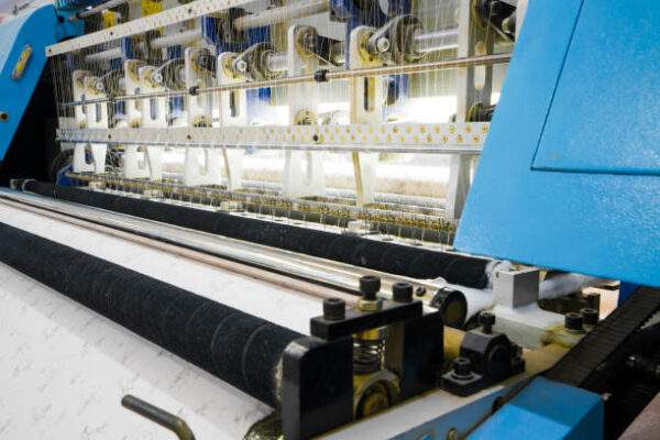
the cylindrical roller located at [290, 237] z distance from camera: 10 ft
